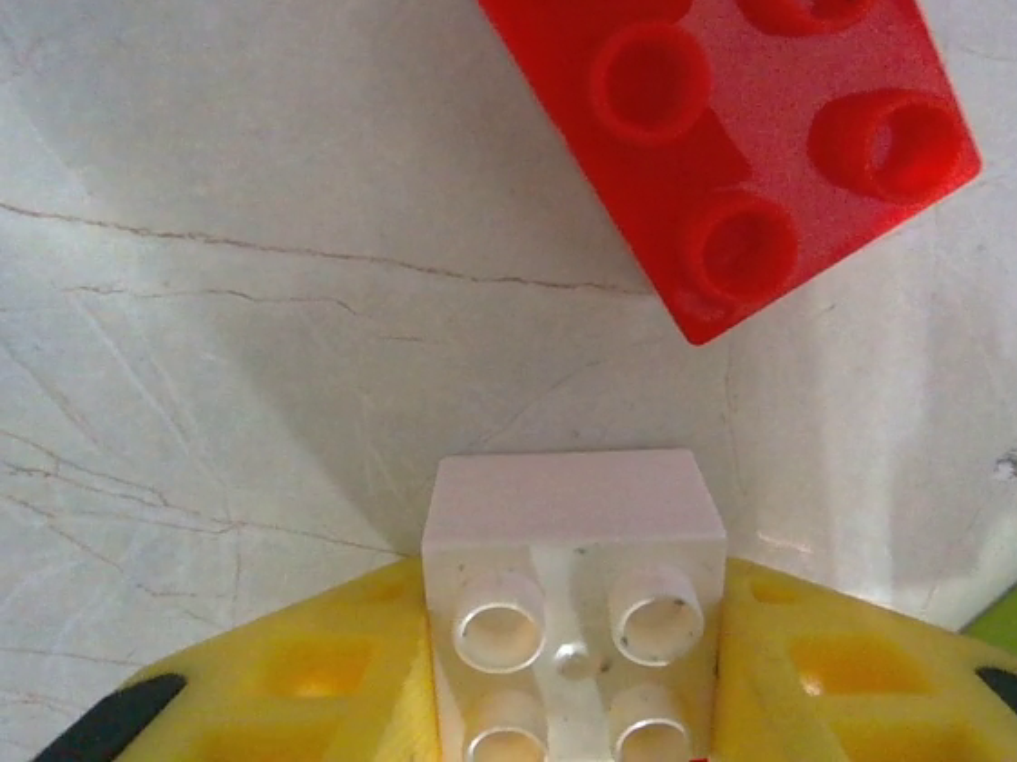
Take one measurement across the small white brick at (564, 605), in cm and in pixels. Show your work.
Physical size ≈ 3.1 cm
Endpoints: (426, 605), (718, 605)
Apparent size = 718 − 426 = 292 px
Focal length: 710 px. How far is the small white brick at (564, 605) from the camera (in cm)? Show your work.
Distance from the camera = focal length × physical size / apparent size = 710 × 3.1 / 292 = 7.5 cm
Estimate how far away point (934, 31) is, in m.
0.078
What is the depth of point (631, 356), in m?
0.087
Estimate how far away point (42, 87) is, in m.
0.072
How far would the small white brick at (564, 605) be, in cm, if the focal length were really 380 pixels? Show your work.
Distance from the camera = focal length × physical size / apparent size = 380 × 3.1 / 292 = 4.0 cm
